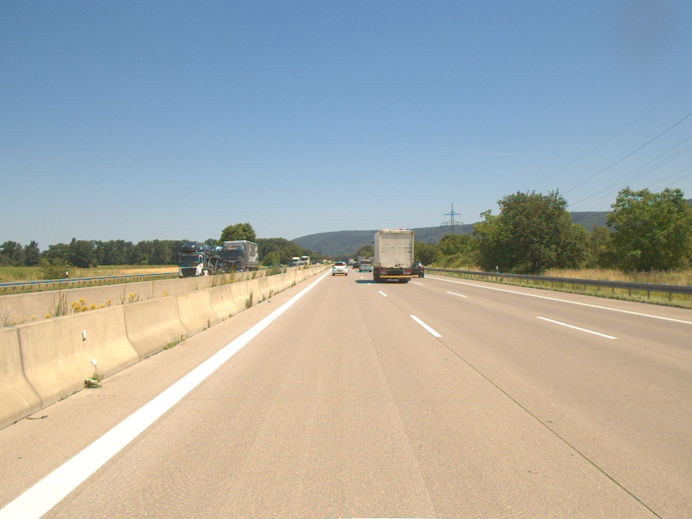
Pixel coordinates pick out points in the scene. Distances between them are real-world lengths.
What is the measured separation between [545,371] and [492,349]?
2.50 meters

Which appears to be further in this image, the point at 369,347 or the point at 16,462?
the point at 369,347

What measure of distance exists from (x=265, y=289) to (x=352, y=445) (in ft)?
80.0

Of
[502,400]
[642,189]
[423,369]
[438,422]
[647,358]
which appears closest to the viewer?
[438,422]

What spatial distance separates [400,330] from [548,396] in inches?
313

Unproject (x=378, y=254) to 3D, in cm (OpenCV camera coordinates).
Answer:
(249, -37, 5471)

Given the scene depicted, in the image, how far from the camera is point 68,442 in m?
5.98

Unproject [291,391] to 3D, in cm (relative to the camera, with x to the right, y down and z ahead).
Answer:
(-65, 149, 840)

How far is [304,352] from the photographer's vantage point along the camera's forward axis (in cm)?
1217

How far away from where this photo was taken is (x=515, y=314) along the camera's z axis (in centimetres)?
2141

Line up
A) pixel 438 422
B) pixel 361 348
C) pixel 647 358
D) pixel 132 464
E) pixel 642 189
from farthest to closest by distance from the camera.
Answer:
pixel 642 189, pixel 361 348, pixel 647 358, pixel 438 422, pixel 132 464

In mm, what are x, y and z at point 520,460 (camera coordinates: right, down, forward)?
(1380, 1515, 5583)

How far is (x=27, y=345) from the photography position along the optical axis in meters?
7.44

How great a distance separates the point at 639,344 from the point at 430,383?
21.7 ft

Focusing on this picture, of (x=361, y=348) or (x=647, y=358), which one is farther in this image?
(x=361, y=348)

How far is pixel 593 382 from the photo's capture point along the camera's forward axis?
30.5ft

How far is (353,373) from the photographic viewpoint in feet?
32.0

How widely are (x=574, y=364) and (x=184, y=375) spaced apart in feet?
19.0

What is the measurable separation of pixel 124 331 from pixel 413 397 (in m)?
4.87

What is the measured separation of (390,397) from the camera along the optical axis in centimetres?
805

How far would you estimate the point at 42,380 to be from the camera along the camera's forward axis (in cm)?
757

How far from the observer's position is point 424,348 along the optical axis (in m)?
12.7

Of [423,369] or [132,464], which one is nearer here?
[132,464]
